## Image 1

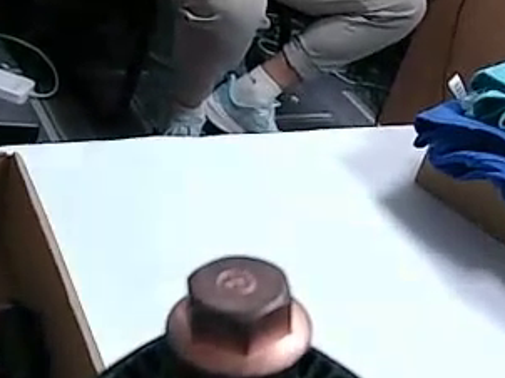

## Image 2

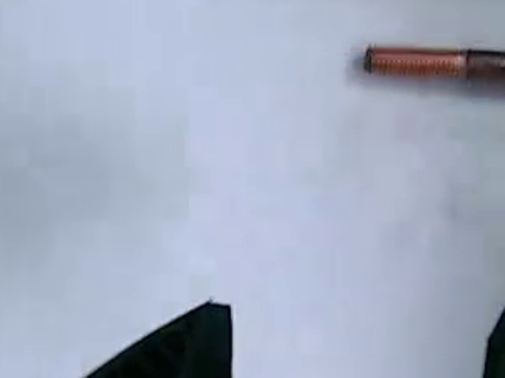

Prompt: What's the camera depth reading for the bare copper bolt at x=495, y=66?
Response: 22.6 cm

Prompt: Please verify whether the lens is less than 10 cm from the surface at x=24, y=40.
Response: No

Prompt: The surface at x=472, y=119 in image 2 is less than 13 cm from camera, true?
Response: No

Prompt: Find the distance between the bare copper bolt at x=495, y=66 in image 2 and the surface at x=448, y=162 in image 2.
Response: 3.2 cm

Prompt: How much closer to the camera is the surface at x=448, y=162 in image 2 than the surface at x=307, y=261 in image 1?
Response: 21.0 cm

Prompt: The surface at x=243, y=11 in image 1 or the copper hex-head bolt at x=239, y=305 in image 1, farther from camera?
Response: The surface at x=243, y=11 in image 1

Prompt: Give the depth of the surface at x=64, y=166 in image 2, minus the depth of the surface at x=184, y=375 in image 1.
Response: 11.9 cm

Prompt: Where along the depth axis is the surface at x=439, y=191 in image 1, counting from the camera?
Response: 53.4 cm

